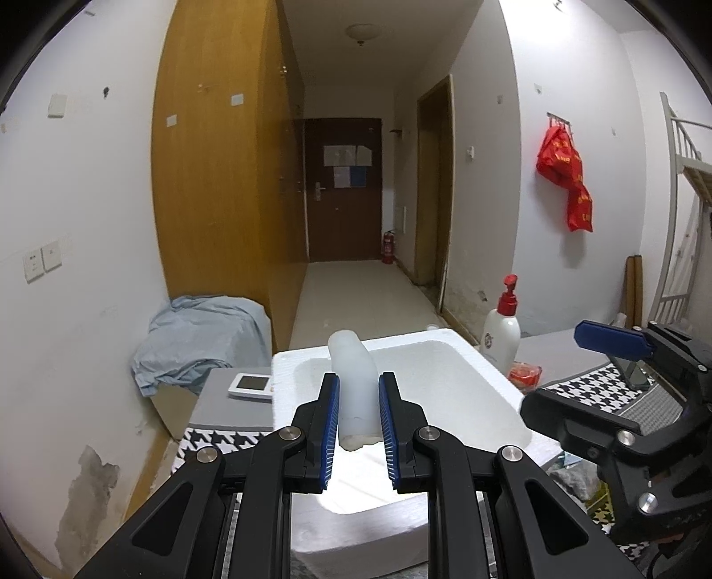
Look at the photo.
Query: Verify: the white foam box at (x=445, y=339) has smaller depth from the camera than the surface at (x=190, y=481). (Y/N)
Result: N
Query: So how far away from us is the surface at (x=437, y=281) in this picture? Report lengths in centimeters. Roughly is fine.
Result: About 263 cm from the camera.
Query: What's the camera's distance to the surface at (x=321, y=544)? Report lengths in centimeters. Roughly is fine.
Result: Around 9 cm.
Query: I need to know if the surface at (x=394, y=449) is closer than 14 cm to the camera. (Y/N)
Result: Y
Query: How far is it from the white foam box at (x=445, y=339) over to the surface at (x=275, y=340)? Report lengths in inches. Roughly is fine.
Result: About 51 in.
